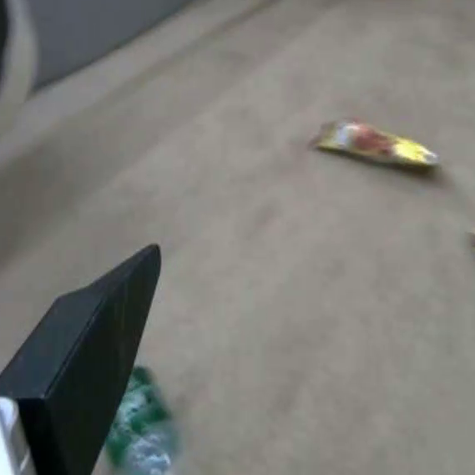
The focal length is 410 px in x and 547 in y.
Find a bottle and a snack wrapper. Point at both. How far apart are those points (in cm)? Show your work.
Bottle: at (143, 429), depth ≈ 34.1 cm
Snack wrapper: at (377, 144), depth ≈ 64.1 cm
Gap in the image plane ≈ 32.9 cm
Depth gap = 64.1 − 34.1 = 30.0 cm
Total distance = √(gap in the image plane² + depth gap²) = √(32.9² + 30.0²) = 44.5 cm
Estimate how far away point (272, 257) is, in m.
0.53
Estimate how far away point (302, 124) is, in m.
0.71
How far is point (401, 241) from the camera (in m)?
0.54
